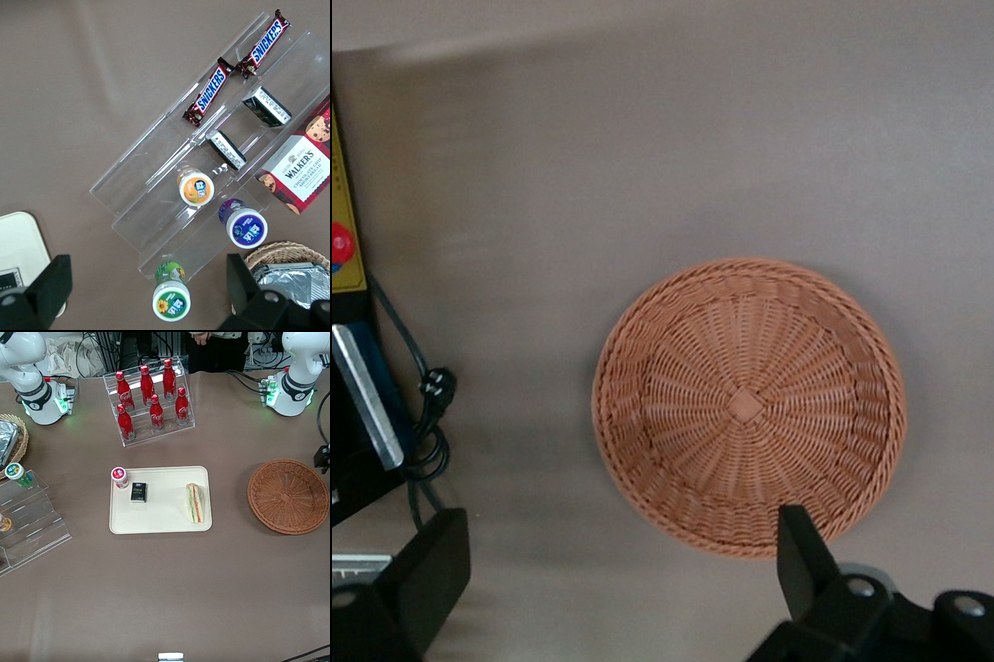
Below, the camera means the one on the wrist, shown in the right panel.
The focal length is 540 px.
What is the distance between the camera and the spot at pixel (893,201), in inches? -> Approx. 19.3 inches.
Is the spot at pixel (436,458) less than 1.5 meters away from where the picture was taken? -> Yes.
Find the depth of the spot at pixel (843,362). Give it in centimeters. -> Approx. 50.9 centimeters.
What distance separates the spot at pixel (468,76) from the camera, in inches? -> Approx. 22.1 inches.
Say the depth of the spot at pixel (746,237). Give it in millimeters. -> Approx. 525 millimeters.
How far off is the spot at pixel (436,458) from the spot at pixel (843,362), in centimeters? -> Approx. 47.2 centimeters.
